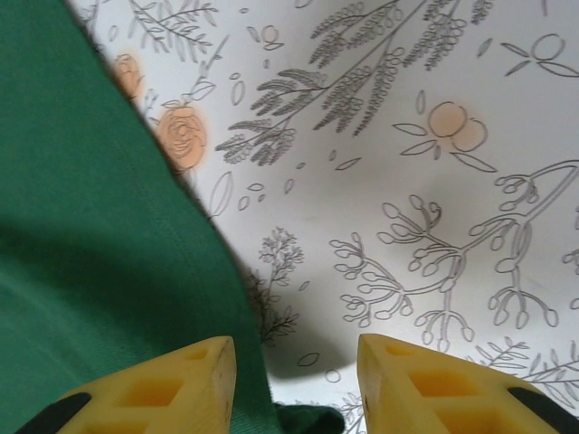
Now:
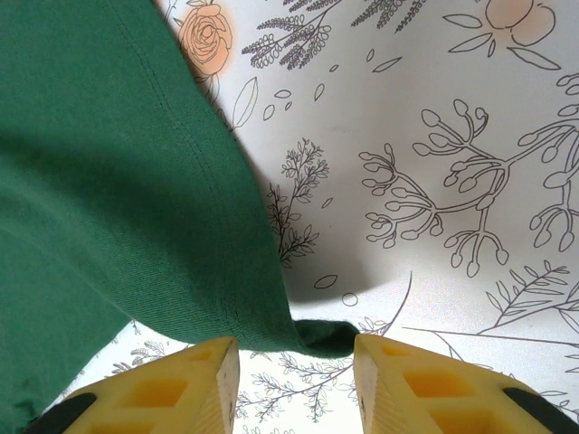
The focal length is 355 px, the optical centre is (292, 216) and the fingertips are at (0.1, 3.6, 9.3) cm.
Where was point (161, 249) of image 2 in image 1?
[146, 342]
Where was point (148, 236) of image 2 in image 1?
[133, 329]
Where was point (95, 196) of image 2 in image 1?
[79, 287]
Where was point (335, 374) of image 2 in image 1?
out of view
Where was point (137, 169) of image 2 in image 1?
[120, 255]
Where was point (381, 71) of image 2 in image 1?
[343, 169]
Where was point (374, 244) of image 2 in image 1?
[350, 324]
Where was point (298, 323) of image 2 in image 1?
[282, 412]
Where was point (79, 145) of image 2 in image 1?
[61, 230]
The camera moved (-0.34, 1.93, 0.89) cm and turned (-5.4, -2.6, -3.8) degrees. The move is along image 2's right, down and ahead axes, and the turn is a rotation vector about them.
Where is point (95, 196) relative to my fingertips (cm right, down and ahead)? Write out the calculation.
In image 1: (79, 287)
Lens distortion: small
Corrected for the turn = (79, 287) rotated by (5.4, 2.6, 3.8) degrees = (100, 238)
Disparity in y = 238 - 196 = 42 px
Pixels from centre = 238 - 216 = 22 px
Depth = (focal length × move down - pixels from centre × move ahead) / disparity = (355 × 1.93 - 22 × 0.89) / 42 = (685.15 - 19.58) / 42 = 665.57 / 42 = 15.8 cm
Right of the camera = (x - centre x) × depth / focal length = (95 - 292) × 15.8 / 355 = -8.8 cm
Down from the camera = (y - centre y) × depth / focal length = (196 - 216) × 15.8 / 355 = -0.9 cm
From the fingertips = (right, down, depth) - fingertips = (-8.8, -0.9, 15.8) - (0.1, 3.6, 9.3) = (-8.9, -4.5, 6.5) cm
Between the fingers? no
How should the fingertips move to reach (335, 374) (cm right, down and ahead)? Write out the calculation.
In image 1: out of view, so can't triangulate
Depth by eye ≈ 14.4 cm
Right of the camera = (x - centre x) × depth / focal length = (335 - 292) × 14.4 / 355 = 1.7 cm
Down from the camera = (y - centre y) × depth / focal length = (374 - 216) × 14.4 / 355 = 6.4 cm
From the fingertips = (right, down, depth) - fingertips = (1.7, 6.4, 14.4) - (0.1, 3.6, 9.3) = (1.6, 2.8, 5.1) cm
Between the fingers? no
